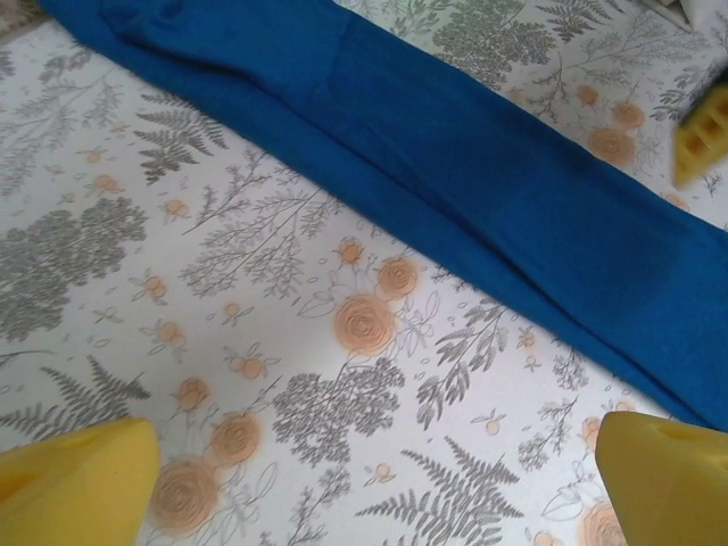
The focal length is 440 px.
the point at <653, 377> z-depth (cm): 29
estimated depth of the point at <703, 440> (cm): 8
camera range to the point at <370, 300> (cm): 30
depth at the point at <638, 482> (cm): 8
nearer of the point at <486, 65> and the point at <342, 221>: point at <342, 221>
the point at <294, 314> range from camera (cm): 30
